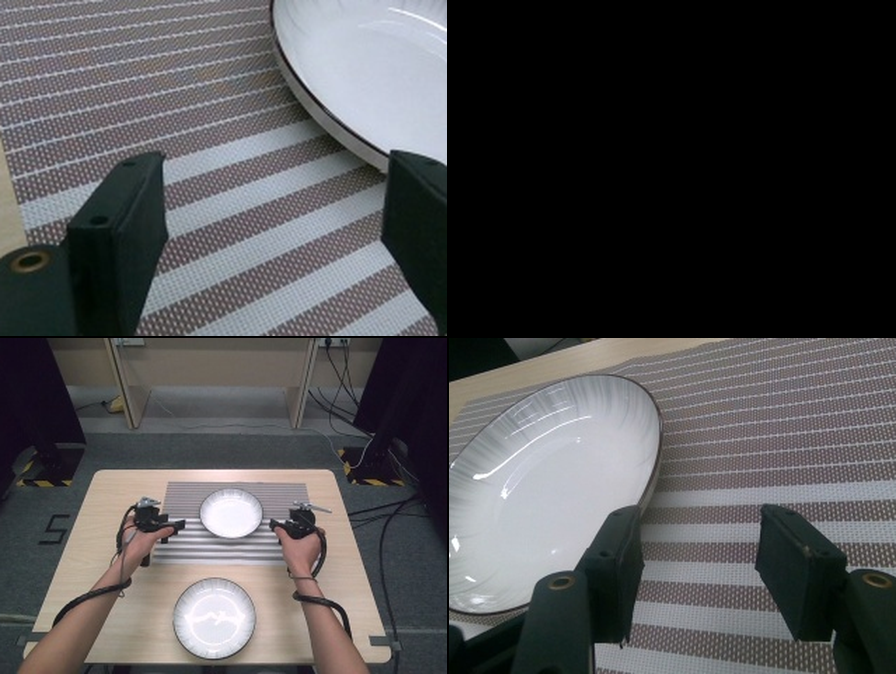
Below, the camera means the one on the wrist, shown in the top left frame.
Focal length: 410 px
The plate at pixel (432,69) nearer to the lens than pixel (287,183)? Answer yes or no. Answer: No.
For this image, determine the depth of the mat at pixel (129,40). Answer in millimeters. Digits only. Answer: 221
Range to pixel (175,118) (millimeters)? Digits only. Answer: 196
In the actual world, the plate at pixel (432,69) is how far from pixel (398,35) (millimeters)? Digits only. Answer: 31
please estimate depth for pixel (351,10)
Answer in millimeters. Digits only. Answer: 257
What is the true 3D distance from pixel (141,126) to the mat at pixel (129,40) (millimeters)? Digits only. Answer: 59
